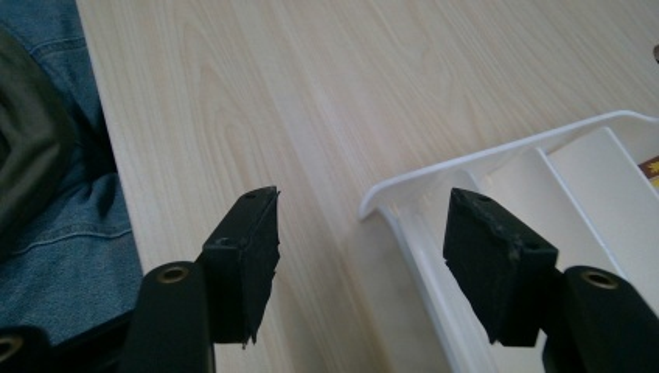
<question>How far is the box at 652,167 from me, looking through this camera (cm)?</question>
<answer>Depth: 20.3 centimeters.</answer>
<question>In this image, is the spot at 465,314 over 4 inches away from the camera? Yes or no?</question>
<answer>yes</answer>
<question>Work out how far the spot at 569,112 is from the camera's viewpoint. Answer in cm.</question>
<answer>That's 28.8 centimeters.</answer>
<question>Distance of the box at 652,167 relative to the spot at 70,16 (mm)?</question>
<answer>~489 millimeters</answer>
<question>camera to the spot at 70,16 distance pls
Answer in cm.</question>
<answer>Approximately 32.7 centimeters.</answer>
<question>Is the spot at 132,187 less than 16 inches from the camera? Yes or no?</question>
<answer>yes</answer>
